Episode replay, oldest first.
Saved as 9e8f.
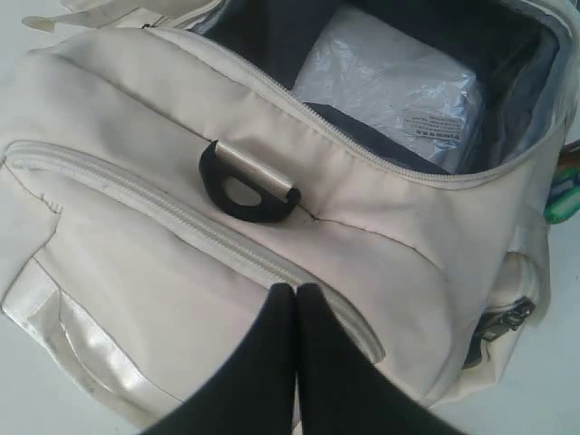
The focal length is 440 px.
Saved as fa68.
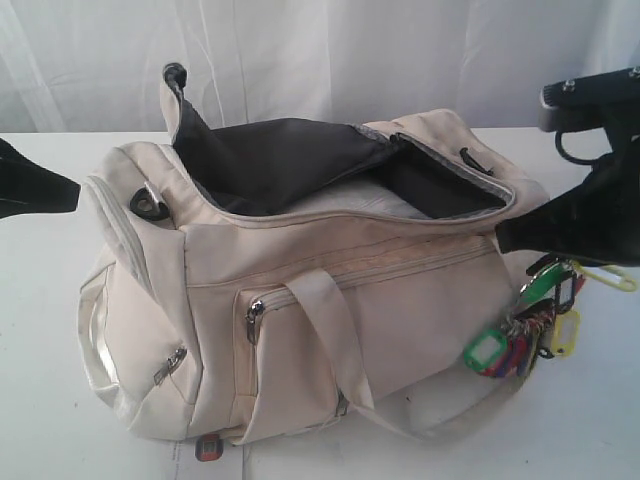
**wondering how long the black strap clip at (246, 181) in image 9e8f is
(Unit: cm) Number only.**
5

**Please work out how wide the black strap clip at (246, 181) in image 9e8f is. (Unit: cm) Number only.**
3

